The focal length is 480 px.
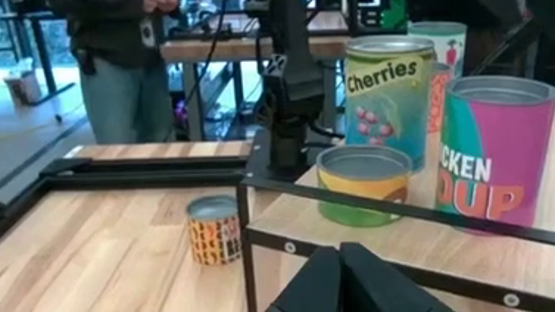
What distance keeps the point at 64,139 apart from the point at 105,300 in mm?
2987

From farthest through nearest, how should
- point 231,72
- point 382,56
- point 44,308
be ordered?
point 231,72
point 44,308
point 382,56

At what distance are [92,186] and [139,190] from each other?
0.238ft

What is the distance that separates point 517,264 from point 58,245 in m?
0.509

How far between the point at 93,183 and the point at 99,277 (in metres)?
0.236

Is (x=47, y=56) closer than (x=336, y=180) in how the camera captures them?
No

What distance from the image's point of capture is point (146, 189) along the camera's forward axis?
70.6 centimetres

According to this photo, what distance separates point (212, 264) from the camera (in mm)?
520

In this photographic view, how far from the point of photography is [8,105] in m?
3.987

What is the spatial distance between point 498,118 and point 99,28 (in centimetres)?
138.7

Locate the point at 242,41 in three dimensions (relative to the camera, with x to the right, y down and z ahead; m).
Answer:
(-0.136, -0.444, 1.898)

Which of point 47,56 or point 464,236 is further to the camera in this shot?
point 47,56

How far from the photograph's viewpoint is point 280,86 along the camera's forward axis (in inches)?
24.83

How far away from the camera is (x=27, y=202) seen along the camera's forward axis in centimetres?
66.1

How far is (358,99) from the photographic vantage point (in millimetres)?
358

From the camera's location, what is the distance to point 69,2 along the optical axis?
53.69 inches

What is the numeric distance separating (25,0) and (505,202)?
13.750 ft

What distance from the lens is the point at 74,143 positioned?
3114 mm

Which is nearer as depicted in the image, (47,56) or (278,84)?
(278,84)

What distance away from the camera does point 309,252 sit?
0.956 ft

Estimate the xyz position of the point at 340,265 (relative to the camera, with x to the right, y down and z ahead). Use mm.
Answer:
(12, 21, 91)

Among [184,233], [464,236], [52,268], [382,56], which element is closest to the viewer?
[464,236]

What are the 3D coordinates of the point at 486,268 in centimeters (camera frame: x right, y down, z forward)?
(11.5, 6.2, 25.6)
